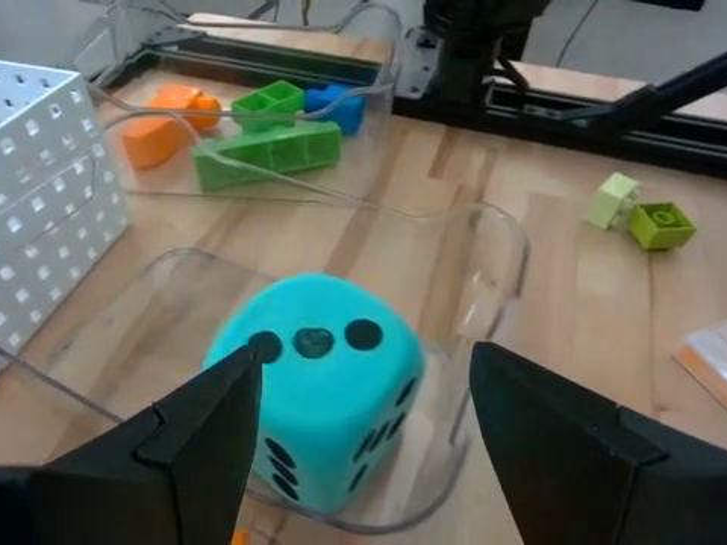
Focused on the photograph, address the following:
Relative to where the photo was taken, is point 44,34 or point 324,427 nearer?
point 324,427

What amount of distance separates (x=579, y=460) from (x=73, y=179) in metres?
0.335

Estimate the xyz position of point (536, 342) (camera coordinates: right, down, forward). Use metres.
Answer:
(0.111, 0.045, 0.324)

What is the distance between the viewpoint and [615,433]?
0.067 meters

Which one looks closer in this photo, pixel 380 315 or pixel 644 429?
pixel 644 429

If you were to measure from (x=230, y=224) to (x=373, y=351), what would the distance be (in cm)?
22.0

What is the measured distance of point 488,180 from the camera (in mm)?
444

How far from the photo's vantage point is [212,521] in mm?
72

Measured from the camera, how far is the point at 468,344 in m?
0.319

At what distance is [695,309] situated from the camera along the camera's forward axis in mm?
352

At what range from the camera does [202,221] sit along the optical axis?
38.5 cm

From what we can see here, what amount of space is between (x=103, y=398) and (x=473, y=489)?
8.37 inches

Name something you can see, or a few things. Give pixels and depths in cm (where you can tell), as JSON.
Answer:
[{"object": "teal die", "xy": [314, 385], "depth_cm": 19.5}, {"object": "clear bin", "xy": [488, 258]}]

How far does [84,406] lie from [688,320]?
389 millimetres

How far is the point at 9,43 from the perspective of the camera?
105.85 inches

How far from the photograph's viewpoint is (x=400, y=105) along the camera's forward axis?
0.510 m

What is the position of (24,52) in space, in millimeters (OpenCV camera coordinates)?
(-1921, -1253, 2624)

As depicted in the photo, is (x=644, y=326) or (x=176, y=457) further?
(x=644, y=326)
